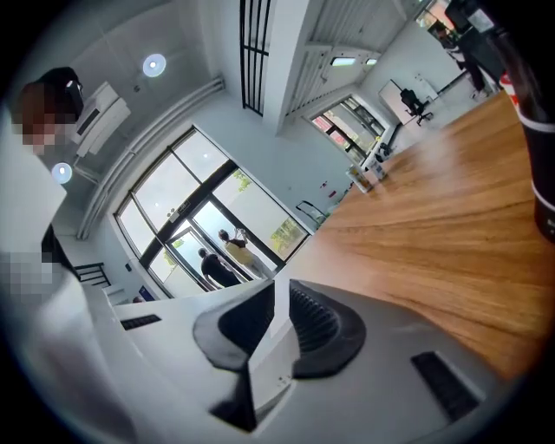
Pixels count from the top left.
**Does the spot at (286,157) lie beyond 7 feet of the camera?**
Yes

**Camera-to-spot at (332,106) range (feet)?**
12.2

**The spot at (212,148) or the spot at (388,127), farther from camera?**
spot at (388,127)

